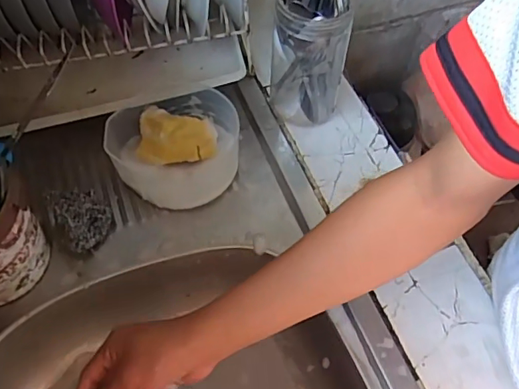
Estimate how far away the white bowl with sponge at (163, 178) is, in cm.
60.8
